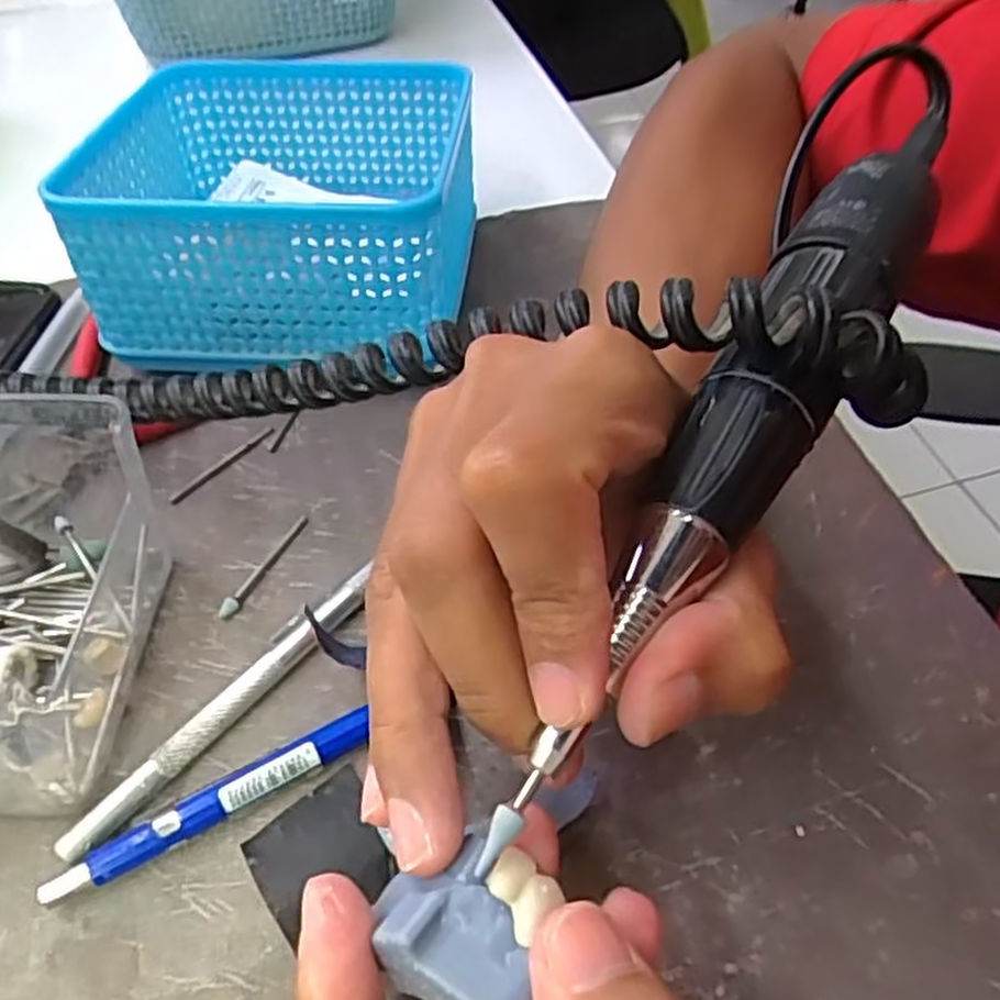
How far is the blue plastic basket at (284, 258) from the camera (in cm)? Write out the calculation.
Endpoints: (46, 209), (476, 209)
Actual size ≈ 16.3 cm
Apparent size = 476 - 46 = 430 px
Focal length ≈ 850 px
Depth = focal length * actual size / apparent size = 850 * 16.3 / 430 = 32.2 cm
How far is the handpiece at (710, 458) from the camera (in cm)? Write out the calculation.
Endpoints: (808, 139), (475, 875)
Actual size ≈ 16.2 cm
Apparent size = sqrt((808 - 475)^2 + (875 - 139)^2) = 808 px
Depth = focal length * actual size / apparent size = 850 * 16.2 / 808 = 17.0 cm
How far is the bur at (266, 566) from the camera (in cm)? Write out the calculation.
Endpoints: (308, 521), (219, 618)
Actual size ≈ 4.0 cm
Apparent size = sqrt((308 - 219)^2 + (618 - 521)^2) = 132 px
Depth = focal length * actual size / apparent size = 850 * 4.0 / 132 = 25.8 cm
